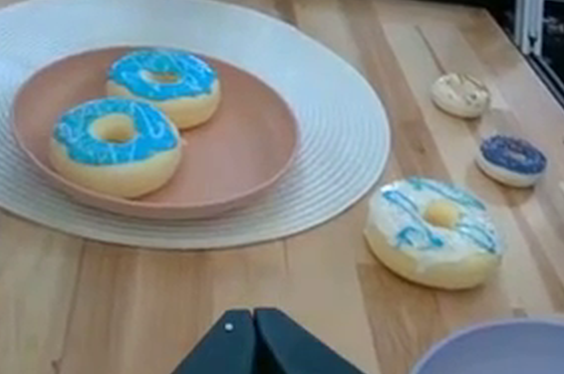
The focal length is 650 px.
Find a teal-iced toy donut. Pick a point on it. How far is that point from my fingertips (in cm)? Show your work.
Where the fingertips would meet: pixel (257, 341), depth ≈ 11.0 cm
Teal-iced toy donut: pixel (160, 76), depth ≈ 46.7 cm
Forward = object depth − fingertip depth = 46.7 − 11.0 = 35.7 cm
Right of the fingertips ≈ -3.7 cm
Down from the fingertips ≈ -12.9 cm
Total distance = √(forward² + right² + down²) = √(35.7² + (-3.7)² + (-12.9)²) = 38.1 cm
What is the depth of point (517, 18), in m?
0.685
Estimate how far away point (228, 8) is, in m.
0.655
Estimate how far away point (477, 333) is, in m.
0.331
